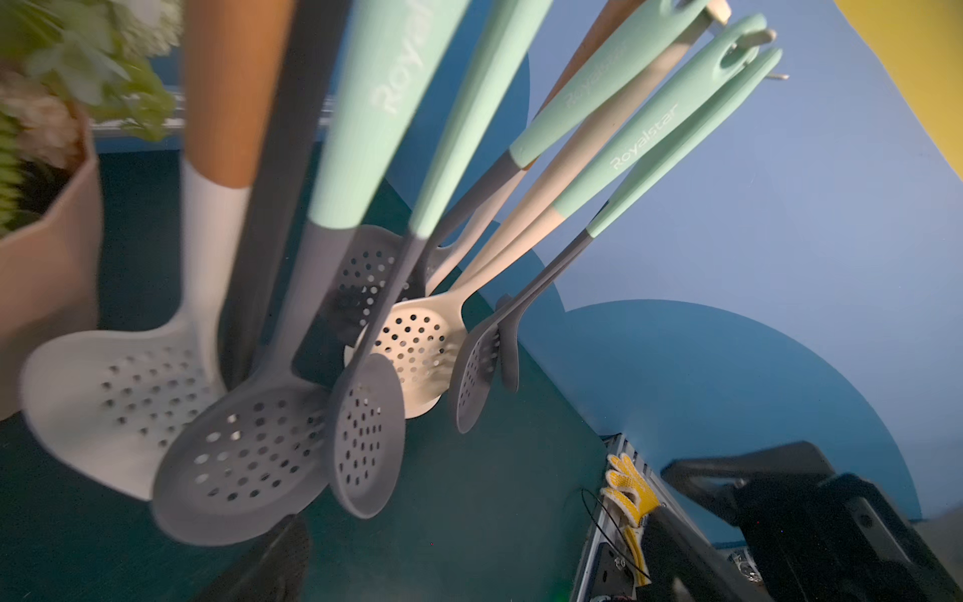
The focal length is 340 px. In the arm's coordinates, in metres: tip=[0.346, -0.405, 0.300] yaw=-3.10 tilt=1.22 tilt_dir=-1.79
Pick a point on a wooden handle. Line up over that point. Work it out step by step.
Wooden handle: pixel (235, 36)
Where the gripper would land: (280, 579)
Offset right in the image ≈ -0.089 m
Offset up in the image ≈ 0.068 m
Image right, in the arm's axes = (cos(yaw), sin(yaw)) = (cos(-3.10), sin(-3.10)) = (-0.999, -0.042)
Image up, in the arm's axes = (-sin(yaw), cos(yaw)) = (0.042, -0.999)
Move = offset right × image right + offset up × image up = -0.089 × (-0.999, -0.042) + 0.068 × (0.042, -0.999) = (0.092, -0.064) m
Goal = tip + move = (0.346, -0.405) + (0.092, -0.064) = (0.438, -0.469) m
Distance to move = √(0.092² + (-0.064)²) = 0.112 m
Already lined up (within 0.02 m)? 0.112 ≥ 0.02, so no
